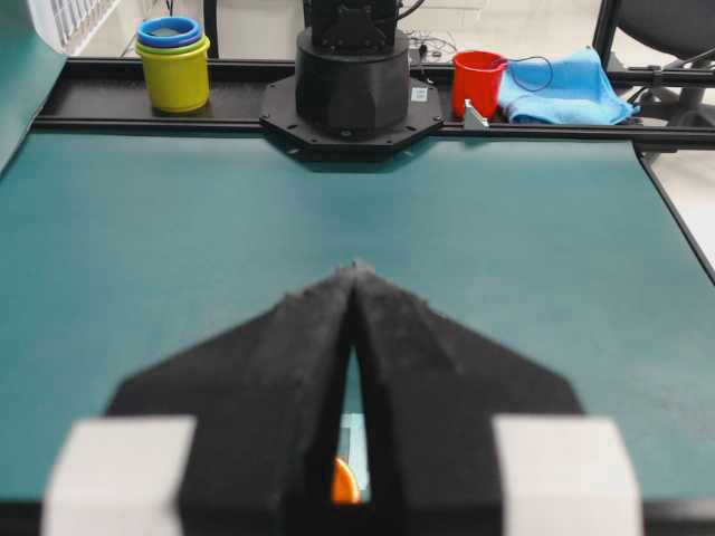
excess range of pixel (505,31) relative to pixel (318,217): 149.7cm
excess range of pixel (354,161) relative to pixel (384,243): 10.4cm
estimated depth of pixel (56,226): 59.9cm
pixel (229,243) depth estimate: 58.1cm
